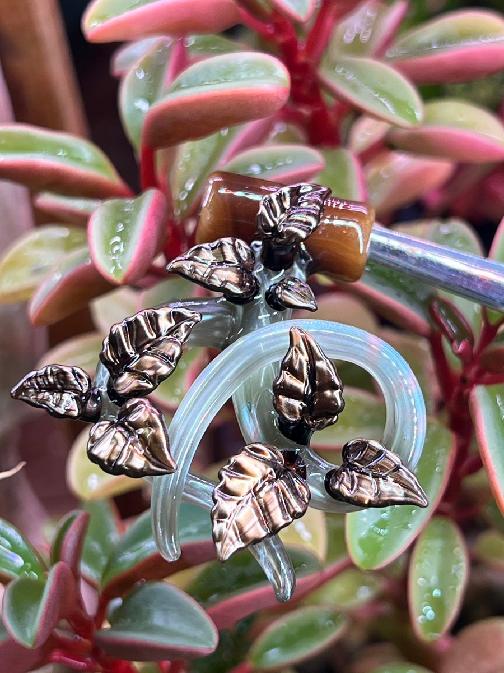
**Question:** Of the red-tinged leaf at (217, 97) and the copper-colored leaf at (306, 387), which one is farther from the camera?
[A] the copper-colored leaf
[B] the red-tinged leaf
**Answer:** [B] the red-tinged leaf

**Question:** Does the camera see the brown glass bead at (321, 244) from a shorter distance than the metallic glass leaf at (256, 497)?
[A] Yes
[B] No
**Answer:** [B] No

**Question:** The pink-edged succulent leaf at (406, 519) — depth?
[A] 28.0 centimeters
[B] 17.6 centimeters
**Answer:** [B] 17.6 centimeters

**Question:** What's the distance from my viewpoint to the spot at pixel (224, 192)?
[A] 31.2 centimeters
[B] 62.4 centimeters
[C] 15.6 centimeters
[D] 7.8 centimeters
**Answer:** [C] 15.6 centimeters

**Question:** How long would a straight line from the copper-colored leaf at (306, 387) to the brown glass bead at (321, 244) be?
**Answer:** 3.1 centimeters

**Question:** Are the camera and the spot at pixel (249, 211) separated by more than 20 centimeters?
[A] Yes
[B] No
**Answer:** [B] No

